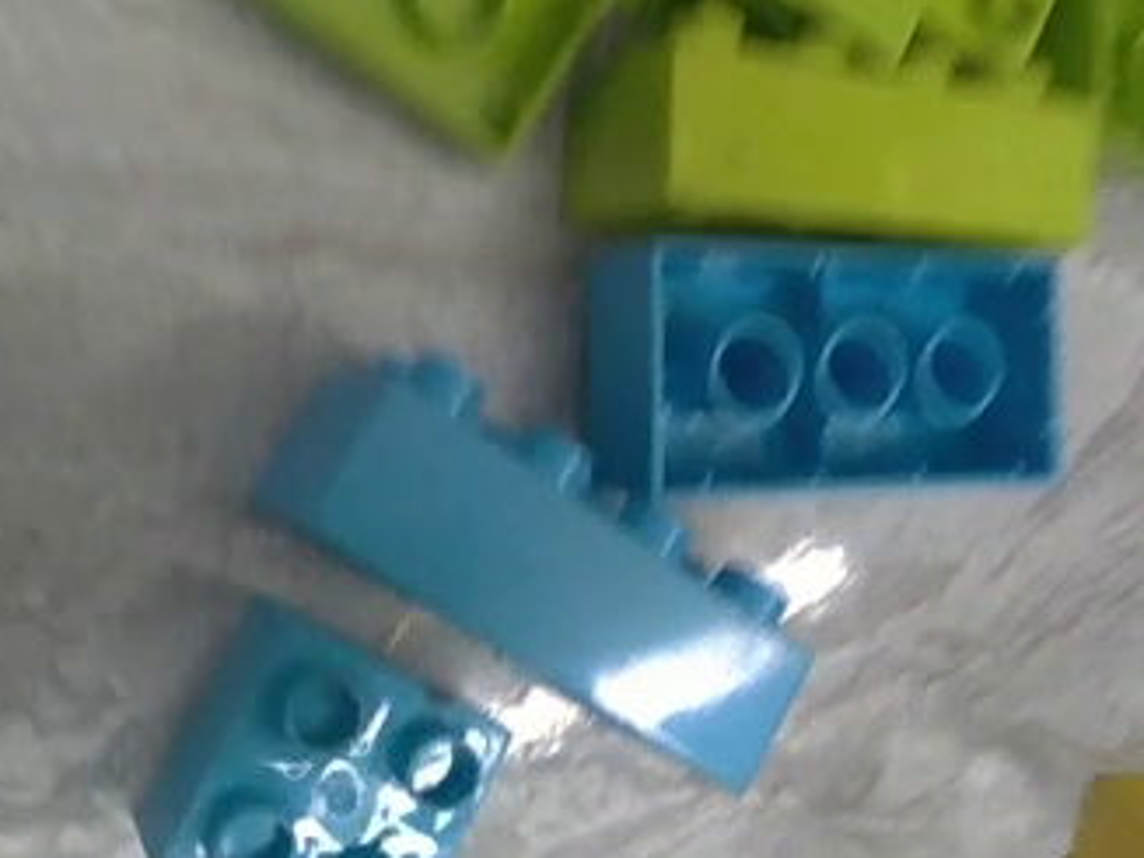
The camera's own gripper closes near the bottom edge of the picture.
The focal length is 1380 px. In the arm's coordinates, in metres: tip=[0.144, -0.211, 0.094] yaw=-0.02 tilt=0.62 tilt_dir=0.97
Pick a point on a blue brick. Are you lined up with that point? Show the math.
Blue brick: at (320, 786)
Going straight down, the gripper lands at: (300, 679)
Offset right in the picture: about 0.002 m
Offset up in the picture: about -0.012 m
Picture right, in the arm's axes = (cos(yaw), sin(yaw)) = (cos(-0.02), sin(-0.02)) = (1.000, -0.020)
Picture up, in the arm's axes = (-sin(yaw), cos(yaw)) = (0.020, 1.000)
Move = offset right * picture right + offset up * picture up = 0.002 * (1.000, -0.020) + (-0.012) * (0.020, 1.000) = (0.002, -0.012) m
Goal = tip + move = (0.144, -0.211) + (0.002, -0.012) = (0.146, -0.223) m
Length of the move = sqrt(0.002^2 + (-0.012)^2) = 0.012 m
Lined up (within 0.02 m)? 0.012 < 0.02, so yes
